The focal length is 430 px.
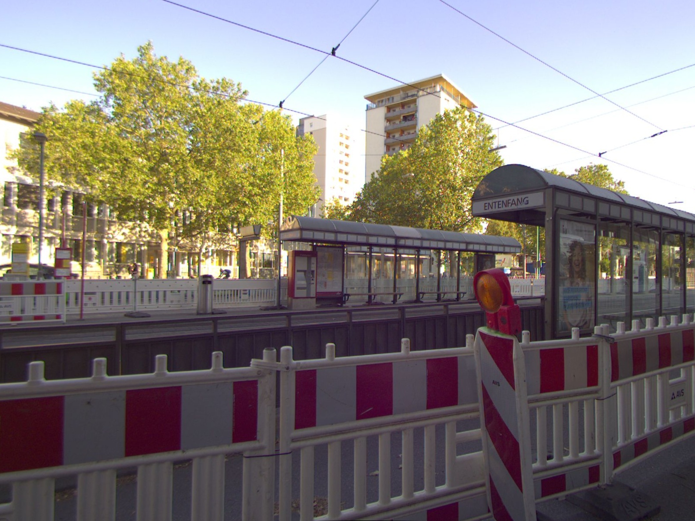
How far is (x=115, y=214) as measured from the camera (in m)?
34.7

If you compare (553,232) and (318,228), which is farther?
(318,228)

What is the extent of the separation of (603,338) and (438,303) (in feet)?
27.5

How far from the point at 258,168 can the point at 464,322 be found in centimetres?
3075

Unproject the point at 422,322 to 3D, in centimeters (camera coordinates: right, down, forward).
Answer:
(90, 71, 510)

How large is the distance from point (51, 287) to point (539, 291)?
410 inches

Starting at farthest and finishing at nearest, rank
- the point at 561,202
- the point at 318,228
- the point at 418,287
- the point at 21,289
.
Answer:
the point at 418,287 → the point at 318,228 → the point at 21,289 → the point at 561,202

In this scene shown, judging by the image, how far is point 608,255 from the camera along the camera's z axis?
25.2ft

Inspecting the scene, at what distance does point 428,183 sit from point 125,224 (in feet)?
94.2

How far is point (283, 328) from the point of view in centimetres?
1058

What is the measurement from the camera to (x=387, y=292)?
59.4 feet

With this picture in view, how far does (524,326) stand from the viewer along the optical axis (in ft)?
20.5

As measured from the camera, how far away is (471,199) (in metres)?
7.75

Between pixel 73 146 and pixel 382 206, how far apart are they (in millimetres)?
34378

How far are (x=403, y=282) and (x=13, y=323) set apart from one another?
53.5 feet

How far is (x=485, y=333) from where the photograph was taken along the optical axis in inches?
227

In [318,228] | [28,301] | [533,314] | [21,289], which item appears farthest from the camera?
[318,228]

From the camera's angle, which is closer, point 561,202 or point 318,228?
point 561,202

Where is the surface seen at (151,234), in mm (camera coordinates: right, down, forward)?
(-18845, -2424, 42416)

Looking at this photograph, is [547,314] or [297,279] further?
[297,279]

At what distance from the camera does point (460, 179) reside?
5000 cm

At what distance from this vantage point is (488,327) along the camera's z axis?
18.7ft

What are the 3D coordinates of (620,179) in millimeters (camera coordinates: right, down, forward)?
(43034, -12383, 65356)
